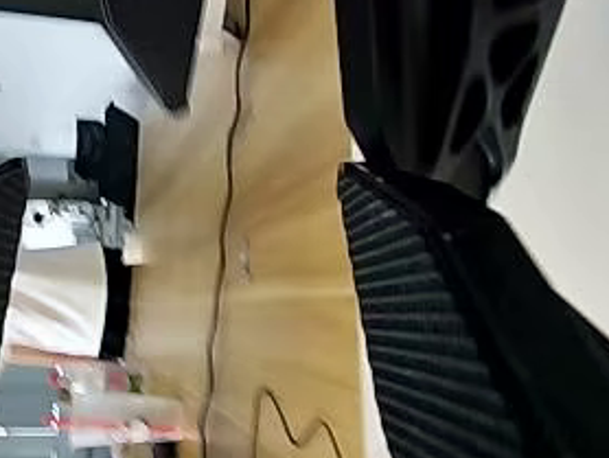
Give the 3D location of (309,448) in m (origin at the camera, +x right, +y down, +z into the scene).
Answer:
(0.001, 0.160, 0.521)

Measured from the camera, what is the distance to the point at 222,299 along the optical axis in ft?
2.627

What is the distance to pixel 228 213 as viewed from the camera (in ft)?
2.631

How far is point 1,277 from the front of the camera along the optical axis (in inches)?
3.48

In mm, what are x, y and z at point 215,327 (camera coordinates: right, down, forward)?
(-111, 120, 828)

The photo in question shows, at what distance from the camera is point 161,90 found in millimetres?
172

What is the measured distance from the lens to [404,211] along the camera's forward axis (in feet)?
0.255

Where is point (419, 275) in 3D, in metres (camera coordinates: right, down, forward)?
(0.012, 0.005, 0.075)

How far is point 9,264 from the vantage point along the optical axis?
91 mm

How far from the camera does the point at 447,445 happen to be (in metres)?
0.071

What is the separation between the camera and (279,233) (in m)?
0.616

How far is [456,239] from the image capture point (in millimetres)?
71
